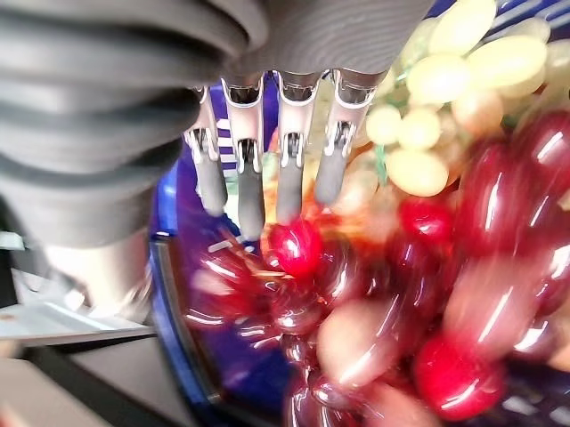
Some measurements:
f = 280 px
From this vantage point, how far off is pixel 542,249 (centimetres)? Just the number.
9.8
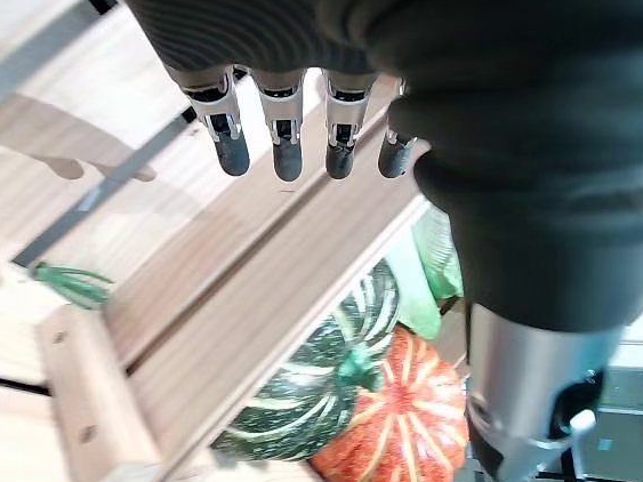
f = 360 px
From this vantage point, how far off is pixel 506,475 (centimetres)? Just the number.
7.6
